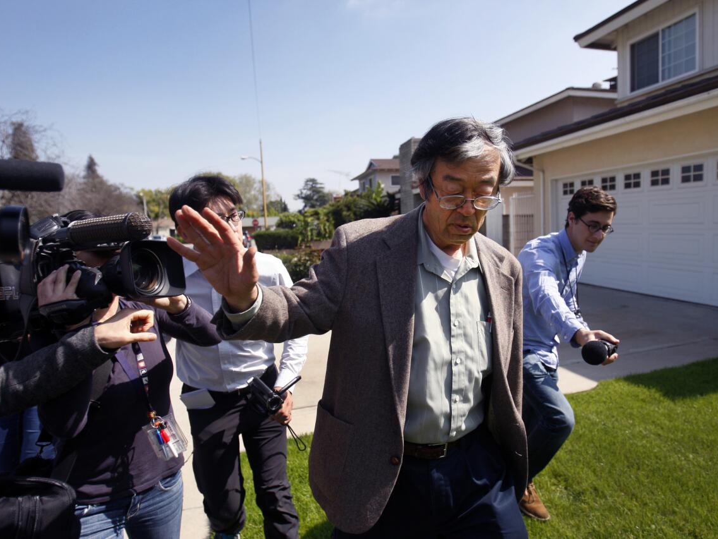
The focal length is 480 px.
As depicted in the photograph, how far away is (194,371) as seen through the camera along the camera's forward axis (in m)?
2.58

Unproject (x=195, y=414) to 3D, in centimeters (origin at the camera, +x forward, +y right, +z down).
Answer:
(252, -86, 76)

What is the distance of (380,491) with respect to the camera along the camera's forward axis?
1.66m

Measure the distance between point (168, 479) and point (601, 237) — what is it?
8.81 feet

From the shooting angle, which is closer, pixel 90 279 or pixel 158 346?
pixel 90 279

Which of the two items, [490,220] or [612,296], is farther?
[490,220]

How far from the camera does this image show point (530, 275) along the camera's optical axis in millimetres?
2893

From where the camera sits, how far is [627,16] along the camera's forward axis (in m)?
11.0

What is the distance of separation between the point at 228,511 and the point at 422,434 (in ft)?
4.26

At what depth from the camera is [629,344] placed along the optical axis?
20.0 ft

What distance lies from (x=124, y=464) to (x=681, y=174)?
953cm

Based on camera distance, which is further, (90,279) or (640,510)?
(640,510)

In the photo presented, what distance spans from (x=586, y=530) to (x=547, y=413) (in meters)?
0.73

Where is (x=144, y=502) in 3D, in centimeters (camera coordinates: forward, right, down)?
(187, -83, 90)

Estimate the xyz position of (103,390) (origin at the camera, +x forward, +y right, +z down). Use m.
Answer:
(1.77, -0.94, 0.44)

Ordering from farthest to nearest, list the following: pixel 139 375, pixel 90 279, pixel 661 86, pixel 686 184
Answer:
pixel 661 86 > pixel 686 184 > pixel 139 375 > pixel 90 279

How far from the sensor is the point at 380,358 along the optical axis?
1.64m

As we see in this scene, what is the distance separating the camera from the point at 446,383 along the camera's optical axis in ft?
5.75

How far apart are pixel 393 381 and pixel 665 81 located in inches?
466

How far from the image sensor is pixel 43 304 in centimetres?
142

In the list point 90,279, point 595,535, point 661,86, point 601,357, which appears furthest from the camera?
point 661,86

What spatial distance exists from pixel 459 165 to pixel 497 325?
62cm

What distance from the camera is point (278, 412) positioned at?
2395 mm
